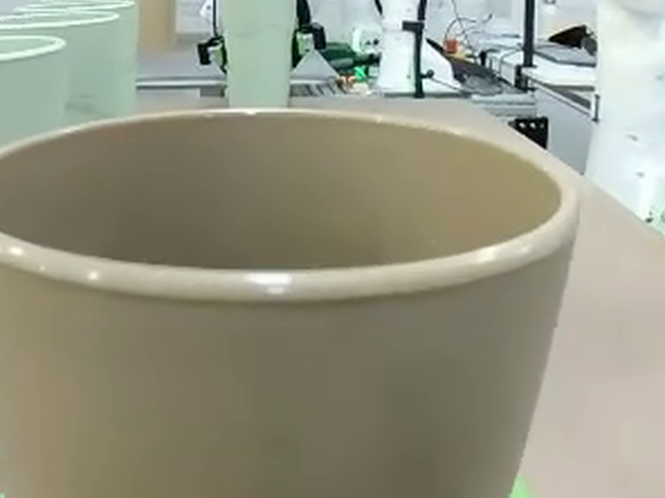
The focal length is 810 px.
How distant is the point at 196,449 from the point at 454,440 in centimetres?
2.5

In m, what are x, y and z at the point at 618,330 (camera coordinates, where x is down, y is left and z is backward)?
(0.045, -0.164, -0.443)

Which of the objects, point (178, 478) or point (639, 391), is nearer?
point (178, 478)

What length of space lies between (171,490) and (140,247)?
0.059 metres

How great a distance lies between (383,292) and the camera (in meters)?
0.065

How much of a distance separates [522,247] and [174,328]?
0.106ft

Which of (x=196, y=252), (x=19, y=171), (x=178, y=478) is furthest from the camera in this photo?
(x=196, y=252)

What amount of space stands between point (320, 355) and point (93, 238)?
0.064 metres

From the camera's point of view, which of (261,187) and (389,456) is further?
(261,187)

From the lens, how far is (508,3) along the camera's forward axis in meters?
3.255

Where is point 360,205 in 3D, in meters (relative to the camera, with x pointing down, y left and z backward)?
(-0.007, -0.004, -0.125)

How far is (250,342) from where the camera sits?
0.064 m

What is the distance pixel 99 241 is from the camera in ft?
0.388

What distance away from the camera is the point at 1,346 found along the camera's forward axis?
0.236 ft

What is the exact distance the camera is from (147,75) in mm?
2029

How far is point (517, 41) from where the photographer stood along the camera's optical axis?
287.2 centimetres

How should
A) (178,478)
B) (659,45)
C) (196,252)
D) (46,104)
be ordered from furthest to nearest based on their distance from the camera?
(659,45) > (46,104) > (196,252) > (178,478)

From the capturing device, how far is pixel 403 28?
2.133m

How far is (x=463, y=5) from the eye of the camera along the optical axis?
10.764 ft

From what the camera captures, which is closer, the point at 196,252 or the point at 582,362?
the point at 196,252

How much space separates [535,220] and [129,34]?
1.753ft

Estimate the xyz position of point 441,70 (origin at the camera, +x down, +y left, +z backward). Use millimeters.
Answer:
(-483, -305, -2178)

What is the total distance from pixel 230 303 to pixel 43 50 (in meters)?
0.232
